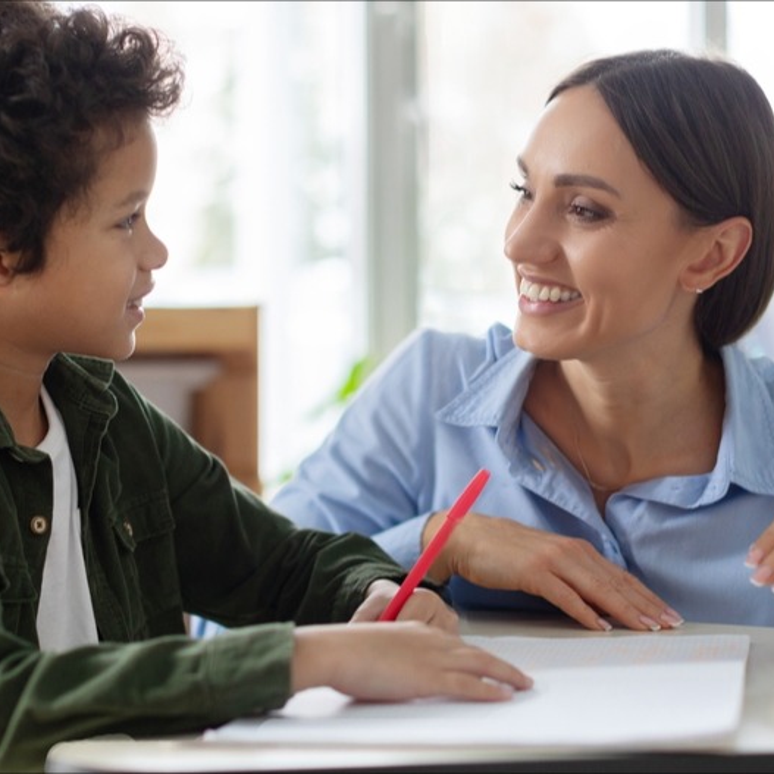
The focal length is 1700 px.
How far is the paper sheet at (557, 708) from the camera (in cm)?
112.5
